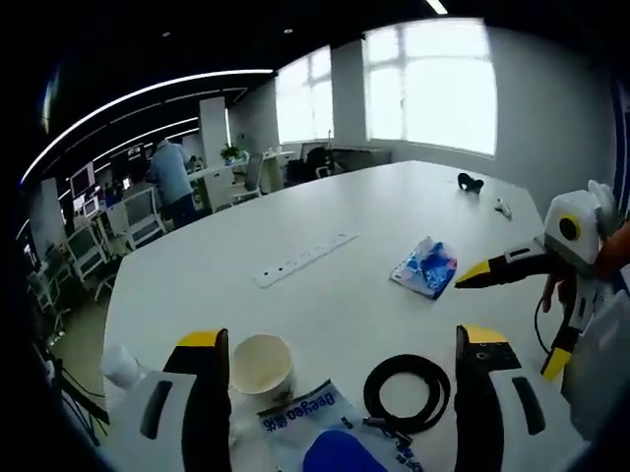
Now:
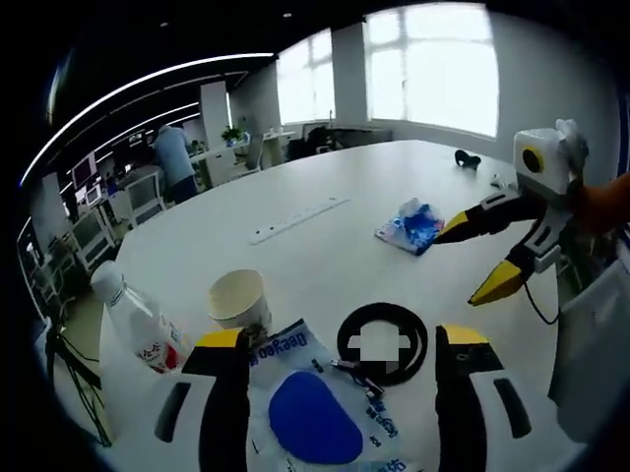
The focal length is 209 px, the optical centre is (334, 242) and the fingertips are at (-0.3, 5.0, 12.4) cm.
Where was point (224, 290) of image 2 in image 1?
[246, 357]
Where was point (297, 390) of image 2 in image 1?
[329, 448]
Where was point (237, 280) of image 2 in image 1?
[260, 349]
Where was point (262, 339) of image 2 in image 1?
[289, 401]
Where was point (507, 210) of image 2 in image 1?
[529, 265]
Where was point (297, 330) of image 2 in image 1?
[325, 391]
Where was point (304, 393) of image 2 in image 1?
[336, 450]
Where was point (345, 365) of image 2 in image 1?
[375, 421]
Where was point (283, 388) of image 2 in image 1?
[314, 447]
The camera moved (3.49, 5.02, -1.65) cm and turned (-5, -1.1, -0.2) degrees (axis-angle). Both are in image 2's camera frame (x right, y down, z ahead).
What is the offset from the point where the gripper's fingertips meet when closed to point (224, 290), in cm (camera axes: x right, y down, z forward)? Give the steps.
Match in image 1: (246, 357)
Lens distortion: too large to triangulate
Depth by eye ≈ 21.2 cm
Right of the camera ≈ -12.7 cm
Down from the camera ≈ 5.6 cm
From the fingertips = (right, down, depth) - fingertips = (-12.7, 5.6, 21.2) - (-0.3, 5.0, 12.4) = (-12.4, 0.6, 8.8) cm
Between the fingers? no
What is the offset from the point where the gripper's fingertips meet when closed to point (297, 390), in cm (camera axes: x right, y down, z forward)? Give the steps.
Match in image 1: (329, 448)
Lens distortion: too large to triangulate
Depth by eye ≈ 17.0 cm
Right of the camera ≈ -3.8 cm
Down from the camera ≈ 15.1 cm
From the fingertips = (right, down, depth) - fingertips = (-3.8, 15.1, 17.0) - (-0.3, 5.0, 12.4) = (-3.5, 10.1, 4.6) cm
Between the fingers? no
